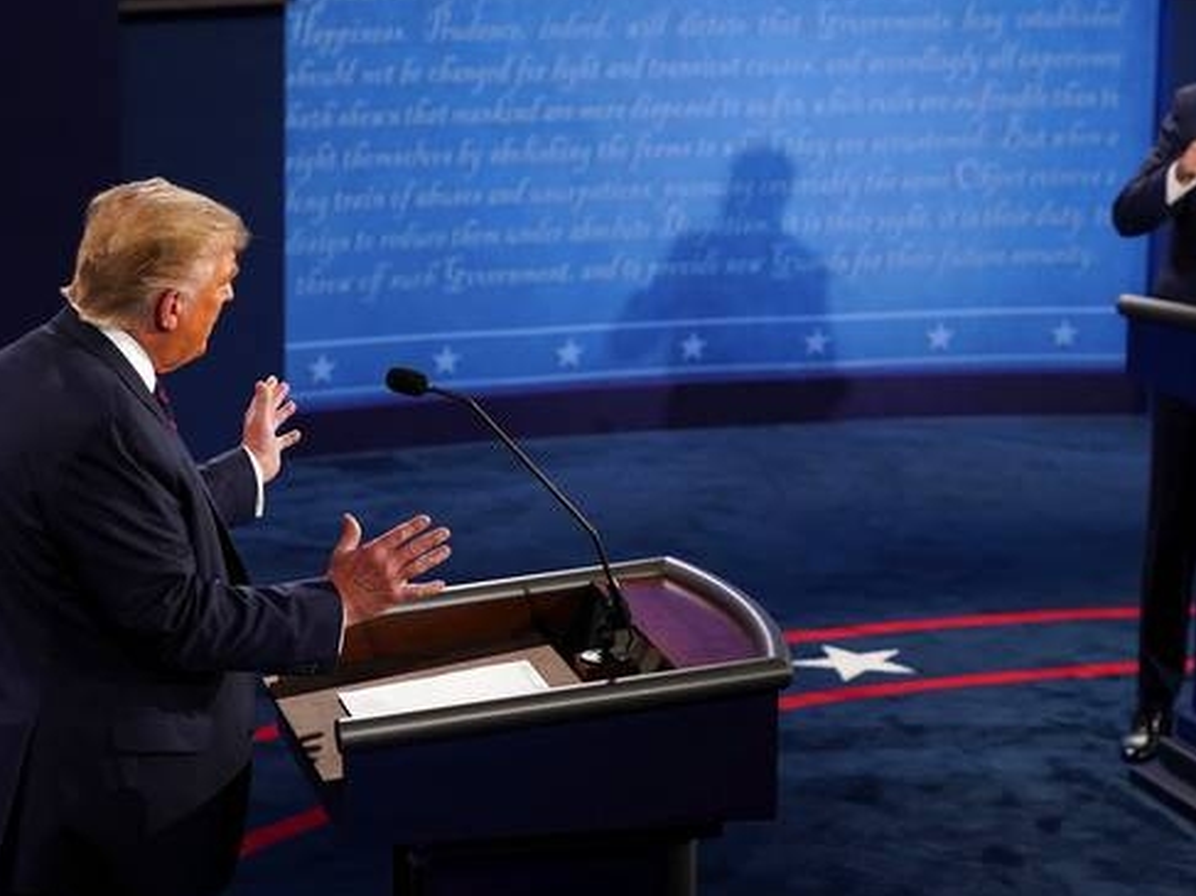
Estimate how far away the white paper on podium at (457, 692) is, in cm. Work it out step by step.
Edges: (342, 707), (541, 673)
Real span ≈ 26.4 cm
Span in the image = sqrt((541 - 342)^2 + (707 - 673)^2) = 202 px
Focal length ≈ 2650 px
Depth = focal length * real span / span in the image = 2650 * 26.4 / 202 = 346.3 cm
